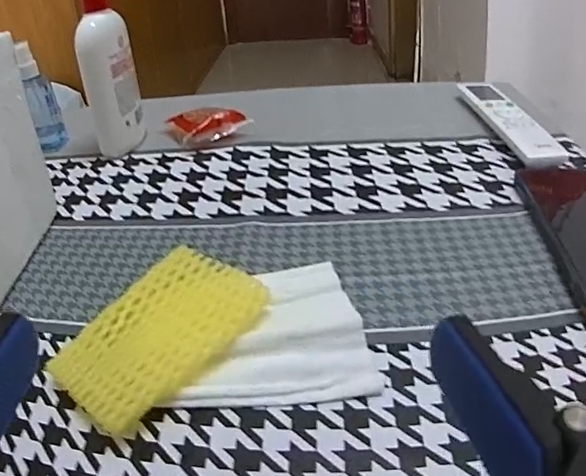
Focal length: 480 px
> For this photo, is pixel (152, 241) or pixel (530, 31) closer to the camera?
Pixel (152, 241)
> Next: pixel (487, 395) or pixel (206, 171), which is closer to the camera?
Pixel (487, 395)
> What is the depth value of pixel (553, 72) (centimeters)?
124.2 centimetres
> What distance separates pixel (341, 229) from the camera (centimeters)?
33.5 centimetres
> For this image, determine the depth of pixel (356, 357). (in centimeters)
23.5 centimetres
> For the log: distance between pixel (487, 395) and pixel (341, 229) (centimeters)?
25.1 centimetres
